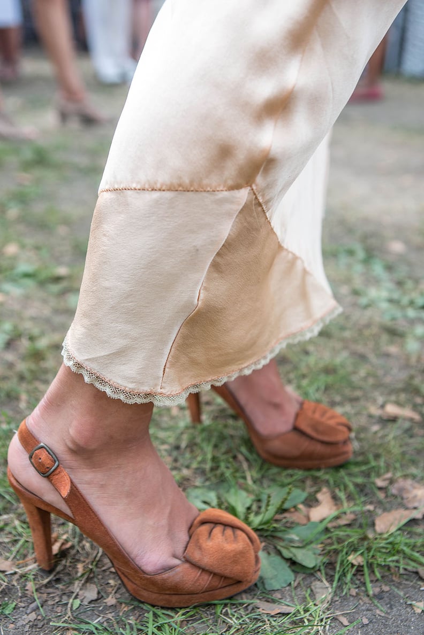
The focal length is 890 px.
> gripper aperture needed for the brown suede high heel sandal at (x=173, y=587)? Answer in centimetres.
Just about 9.7 centimetres.
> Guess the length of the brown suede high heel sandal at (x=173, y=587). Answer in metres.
0.230 metres or so.
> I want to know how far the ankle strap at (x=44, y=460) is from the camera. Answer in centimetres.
76.8 centimetres or so.
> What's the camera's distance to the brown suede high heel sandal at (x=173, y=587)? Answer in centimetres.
Somewhere near 77.4 centimetres.
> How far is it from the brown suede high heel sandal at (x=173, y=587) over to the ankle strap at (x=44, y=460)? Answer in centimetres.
~15.7 centimetres
